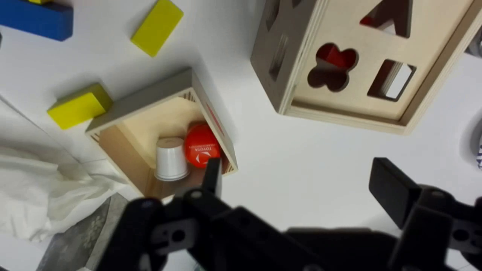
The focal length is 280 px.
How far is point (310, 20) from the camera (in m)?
0.191
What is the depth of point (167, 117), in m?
0.369
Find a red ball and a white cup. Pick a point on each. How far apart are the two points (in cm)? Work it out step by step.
Red ball: at (201, 140), depth ≈ 35.0 cm
White cup: at (170, 160), depth ≈ 35.5 cm
Offset in the image plane ≈ 4.8 cm
Depth offset = 35.5 - 35.0 = 0.5 cm
Total distance = √(offset in the image plane² + depth offset²) = √(4.8² + 0.5²) = 4.8 cm
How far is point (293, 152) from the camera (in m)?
0.434
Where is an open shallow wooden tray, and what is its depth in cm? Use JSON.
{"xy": [205, 107], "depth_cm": 31.8}
